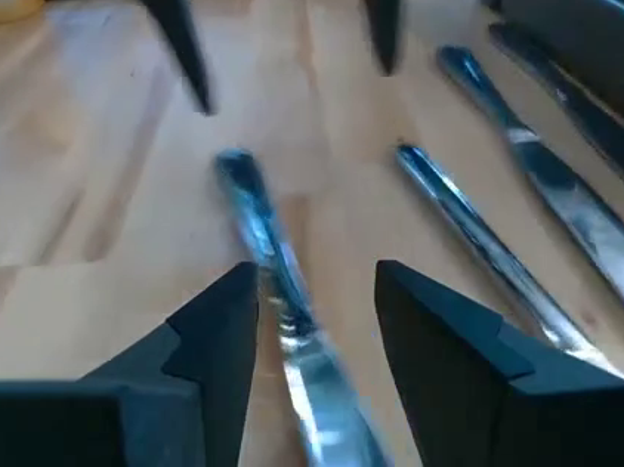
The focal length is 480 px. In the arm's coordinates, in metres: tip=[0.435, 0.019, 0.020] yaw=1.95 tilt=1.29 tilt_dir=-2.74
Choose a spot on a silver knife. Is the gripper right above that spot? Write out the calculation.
Silver knife: pixel (340, 442)
Spot straight below the gripper: (323, 376)
Offset right in the image ~ 0.003 m
Offset up in the image ~ -0.017 m
Image right, in the arm's axes = (cos(yaw), sin(yaw)) = (cos(1.95), sin(1.95)) = (-0.370, 0.929)
Image up, in the arm's axes = (-sin(yaw), cos(yaw)) = (-0.929, -0.370)
Move = offset right * image right + offset up * image up = 0.003 * (-0.370, 0.929) + (-0.017) * (-0.929, -0.370) = (0.015, 0.009) m
New position = tip + move = (0.435, 0.019) + (0.015, 0.009) = (0.450, 0.028) m
Length of the move = sqrt(0.015**2 + 0.009**2) = 0.017 m
Lined up (within 0.02 m)? 0.017 < 0.02, so yes
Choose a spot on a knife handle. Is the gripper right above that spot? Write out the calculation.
Knife handle: pixel (459, 62)
Spot straight below the gripper: (323, 376)
Offset right in the image ~ 0.094 m
Offset up in the image ~ 0.197 m
Image right, in the arm's axes = (cos(yaw), sin(yaw)) = (cos(1.95), sin(1.95)) = (-0.370, 0.929)
Image up, in the arm's axes = (-sin(yaw), cos(yaw)) = (-0.929, -0.370)
Move = offset right * image right + offset up * image up = 0.094 * (-0.370, 0.929) + 0.197 * (-0.929, -0.370) = (-0.218, 0.014) m
New position = tip + move = (0.435, 0.019) + (-0.218, 0.014) = (0.217, 0.033) m
Length of the move = sqrt((-0.218)**2 + 0.014**2) = 0.218 m
Lined up (within 0.02 m)? 0.218 >= 0.02, so no
